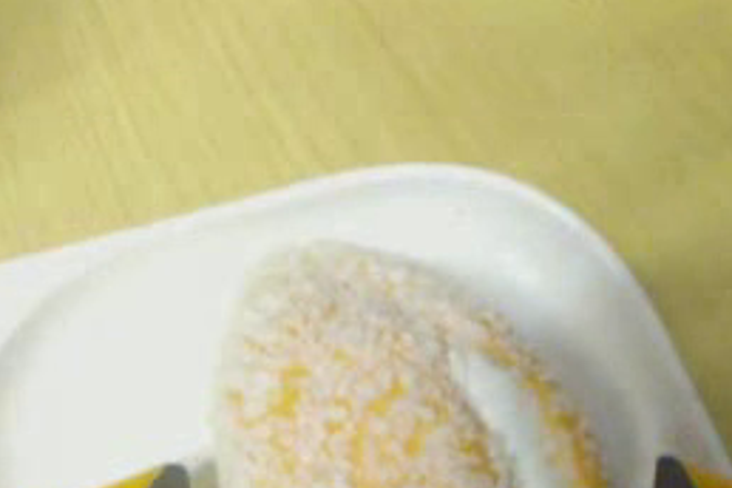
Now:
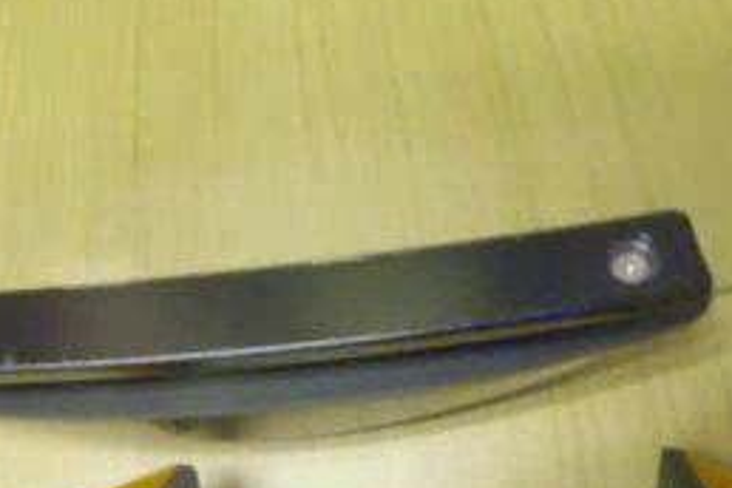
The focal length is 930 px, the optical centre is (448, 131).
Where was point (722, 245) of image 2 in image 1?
out of view
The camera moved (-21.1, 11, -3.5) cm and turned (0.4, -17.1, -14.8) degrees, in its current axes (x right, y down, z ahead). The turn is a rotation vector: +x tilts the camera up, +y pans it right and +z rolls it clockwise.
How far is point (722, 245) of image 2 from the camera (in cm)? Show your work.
In image 1: out of view, so can't triangulate
Estimated depth ≈ 17.3 cm
